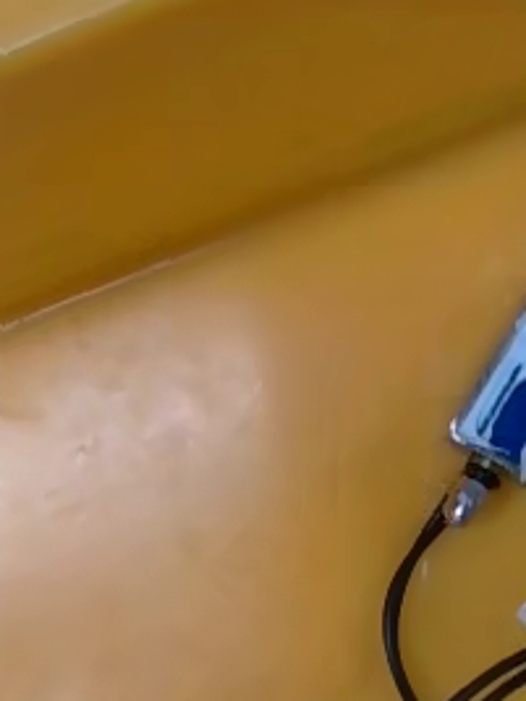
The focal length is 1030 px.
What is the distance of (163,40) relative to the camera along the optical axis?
0.352 feet

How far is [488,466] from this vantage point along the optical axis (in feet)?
0.477

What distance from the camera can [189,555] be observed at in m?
0.159

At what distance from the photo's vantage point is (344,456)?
6.24 inches

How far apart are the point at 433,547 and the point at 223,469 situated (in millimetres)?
35

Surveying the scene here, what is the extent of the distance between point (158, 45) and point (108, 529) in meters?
0.080

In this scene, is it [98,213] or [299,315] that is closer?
[98,213]

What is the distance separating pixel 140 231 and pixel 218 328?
0.020m

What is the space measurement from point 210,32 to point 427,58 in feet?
0.117

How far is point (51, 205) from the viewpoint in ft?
0.438

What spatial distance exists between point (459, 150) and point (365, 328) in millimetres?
30

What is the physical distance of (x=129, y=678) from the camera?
0.517 ft

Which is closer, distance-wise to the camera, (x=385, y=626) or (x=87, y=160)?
(x=87, y=160)

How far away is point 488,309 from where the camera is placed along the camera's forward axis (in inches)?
6.26

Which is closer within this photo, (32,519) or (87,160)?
(87,160)

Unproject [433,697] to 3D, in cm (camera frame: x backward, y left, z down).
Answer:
(-15.2, -2.6, 5.3)

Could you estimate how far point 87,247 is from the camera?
152mm

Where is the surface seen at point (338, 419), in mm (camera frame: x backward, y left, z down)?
(-159, -12, 11)

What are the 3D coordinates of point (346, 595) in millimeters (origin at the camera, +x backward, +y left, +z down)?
(-155, -13, 38)

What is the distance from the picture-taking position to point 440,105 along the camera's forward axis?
0.148 metres
